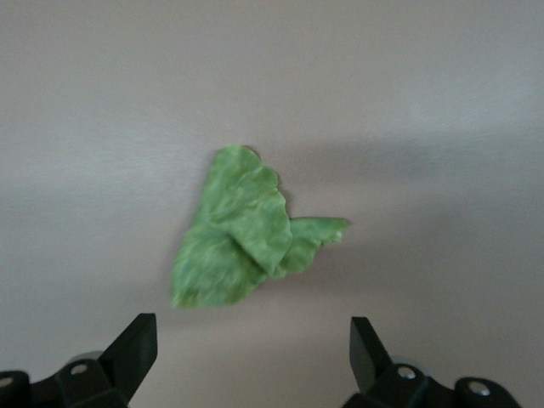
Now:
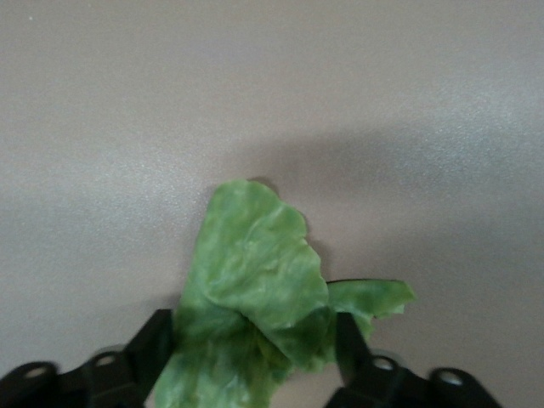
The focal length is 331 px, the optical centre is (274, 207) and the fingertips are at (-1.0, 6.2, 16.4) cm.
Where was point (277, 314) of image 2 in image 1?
[254, 235]
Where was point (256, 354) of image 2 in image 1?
[240, 260]
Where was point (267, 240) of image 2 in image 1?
[250, 187]
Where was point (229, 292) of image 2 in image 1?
[224, 220]
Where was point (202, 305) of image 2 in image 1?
[205, 228]
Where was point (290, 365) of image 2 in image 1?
[262, 269]
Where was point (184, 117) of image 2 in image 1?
[196, 100]
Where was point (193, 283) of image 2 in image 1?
[200, 212]
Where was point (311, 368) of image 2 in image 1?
[276, 273]
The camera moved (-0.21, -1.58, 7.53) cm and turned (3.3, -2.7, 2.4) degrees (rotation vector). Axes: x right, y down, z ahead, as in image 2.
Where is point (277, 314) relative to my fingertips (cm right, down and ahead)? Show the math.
Same point in image 1: (254, 235)
Lens distortion: small
With the camera's turn undone = (254, 235) rotated by (-3.3, 2.7, -2.4) degrees = (271, 255)
Disparity in y = 255 - 314 = -59 px
Pixels from centre = 255 - 207 = 48 px
Depth = (focal length * move down - pixels from centre * move ahead) / disparity = (331 * (-1.58) - 48 * 7.53) / (-59) = (-522.98 - 361.44) / (-59) = -884.42 / (-59) = 15.0 cm
Right of the camera = (x - centre x) * depth / focal length = (277 - 274) * 15.0 / 331 = 0.1 cm
Down from the camera = (y - centre y) * depth / focal length = (314 - 207) * 15.0 / 331 = 4.8 cm
From the fingertips = (right, down, depth) - fingertips = (0.1, 4.8, 15.0) - (-1.0, 6.2, 16.4) = (1.1, -1.4, -1.4) cm
Between the fingers? maybe
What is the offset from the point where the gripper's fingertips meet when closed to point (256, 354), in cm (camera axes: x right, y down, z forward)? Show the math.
Same point in image 1: (240, 260)
Lens distortion: small
With the camera's turn undone = (240, 260) rotated by (-3.3, 2.7, -2.4) degrees = (258, 281)
Disparity in y = 281 - 354 = -73 px
Pixels from centre = 281 - 207 = 74 px
Depth = (focal length * move down - pixels from centre * move ahead) / disparity = (331 * (-1.58) - 74 * 7.53) / (-73) = (-522.98 - 557.22) / (-73) = -1080.2 / (-73) = 14.8 cm
Right of the camera = (x - centre x) * depth / focal length = (256 - 274) * 14.8 / 331 = -0.8 cm
Down from the camera = (y - centre y) * depth / focal length = (354 - 207) * 14.8 / 331 = 6.6 cm
From the fingertips = (right, down, depth) - fingertips = (-0.8, 6.6, 14.8) - (-1.0, 6.2, 16.4) = (0.2, 0.4, -1.6) cm
Between the fingers? yes
